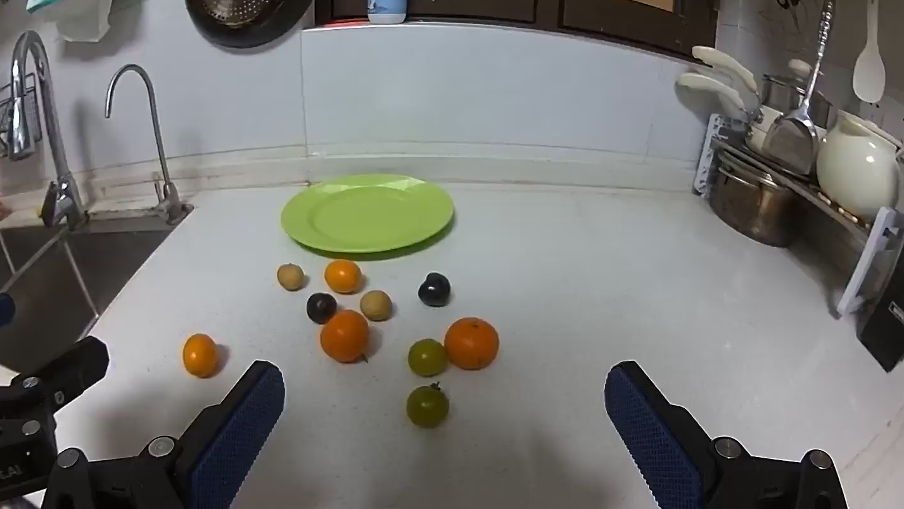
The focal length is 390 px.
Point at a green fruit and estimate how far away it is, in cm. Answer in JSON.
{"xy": [426, 404], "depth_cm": 23.4}
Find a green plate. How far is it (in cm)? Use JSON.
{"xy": [356, 213], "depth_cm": 49.6}
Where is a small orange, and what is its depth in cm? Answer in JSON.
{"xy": [472, 341], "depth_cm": 27.5}
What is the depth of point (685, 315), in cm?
34.4
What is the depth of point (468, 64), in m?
0.531
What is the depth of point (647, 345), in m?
0.309
